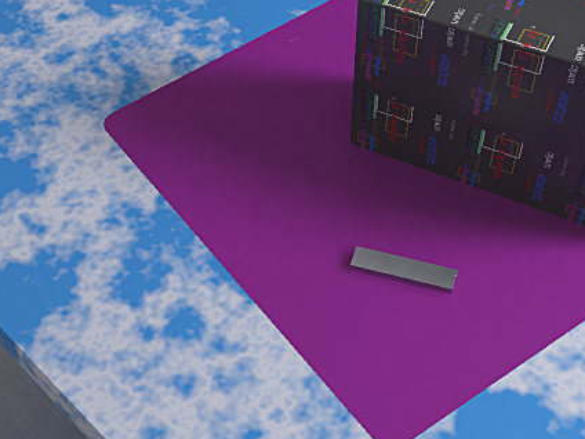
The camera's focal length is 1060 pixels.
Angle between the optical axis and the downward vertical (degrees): 38 degrees
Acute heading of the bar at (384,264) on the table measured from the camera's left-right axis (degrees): 17 degrees
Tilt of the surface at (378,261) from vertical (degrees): 90 degrees
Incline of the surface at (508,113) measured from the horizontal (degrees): 90 degrees
